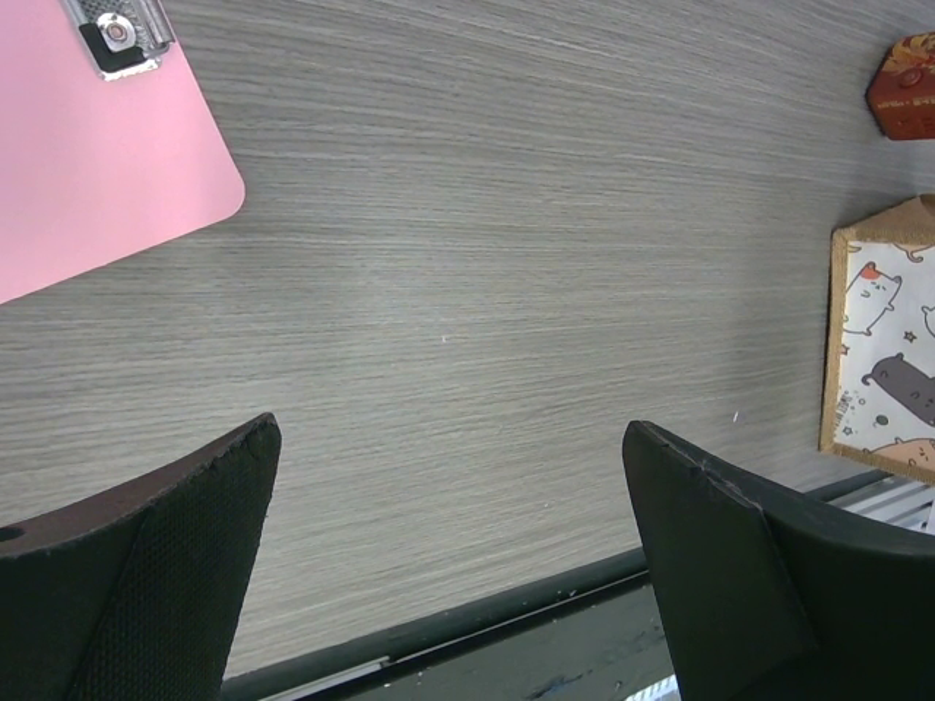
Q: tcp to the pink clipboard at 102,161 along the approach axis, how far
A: around 110 millimeters
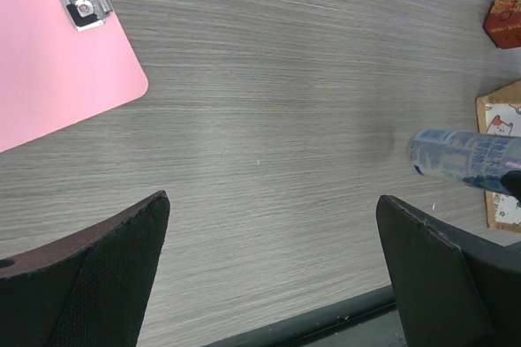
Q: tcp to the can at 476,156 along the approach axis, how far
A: around 115 millimeters
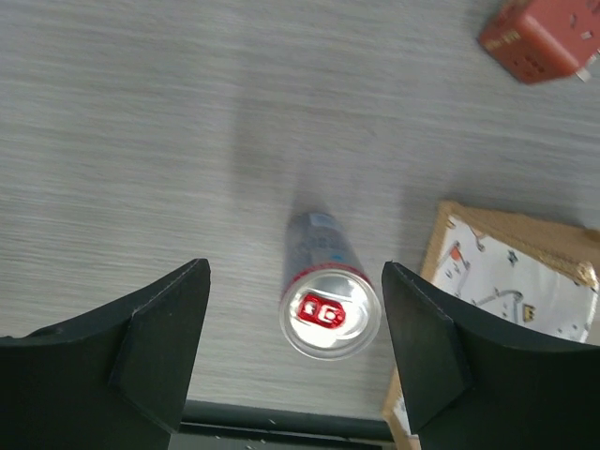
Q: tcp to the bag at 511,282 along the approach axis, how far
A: around 34 millimeters
